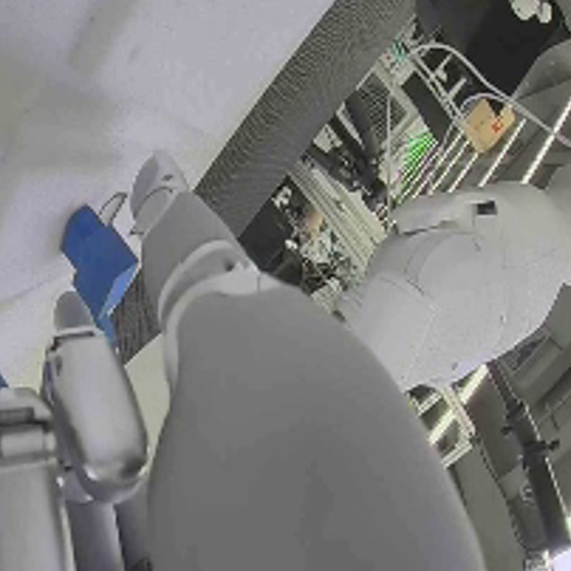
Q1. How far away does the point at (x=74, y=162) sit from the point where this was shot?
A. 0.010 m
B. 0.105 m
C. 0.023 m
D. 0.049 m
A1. B. 0.105 m

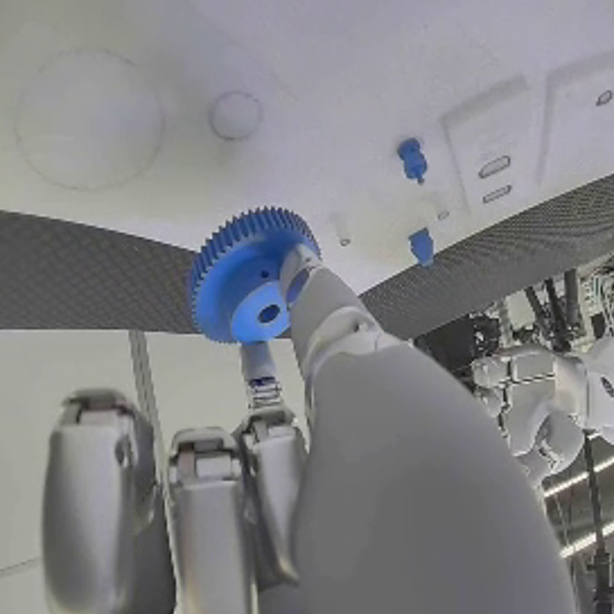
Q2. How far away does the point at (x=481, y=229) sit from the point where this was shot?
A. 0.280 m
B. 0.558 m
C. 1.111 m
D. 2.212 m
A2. A. 0.280 m

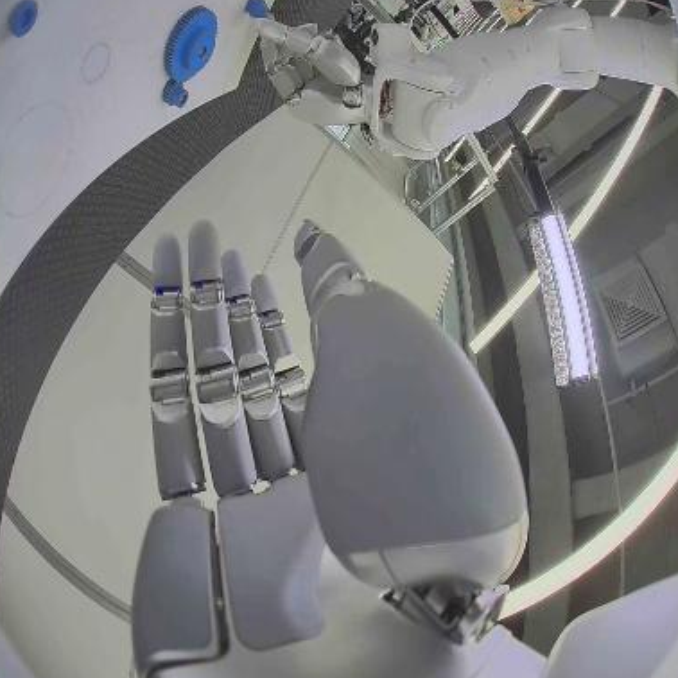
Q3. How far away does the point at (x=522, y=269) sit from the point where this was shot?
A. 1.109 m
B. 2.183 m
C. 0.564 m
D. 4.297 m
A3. B. 2.183 m

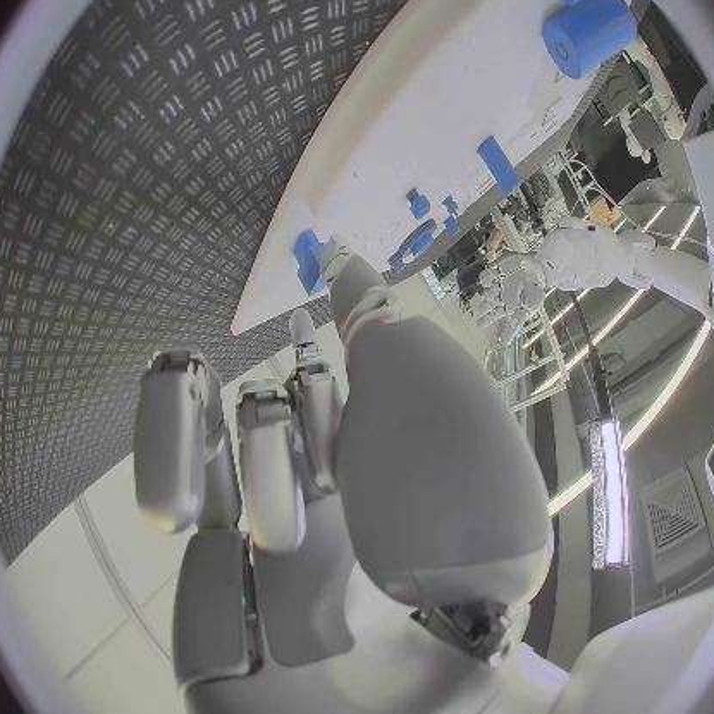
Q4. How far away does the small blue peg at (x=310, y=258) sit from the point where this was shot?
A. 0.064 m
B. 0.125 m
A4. B. 0.125 m

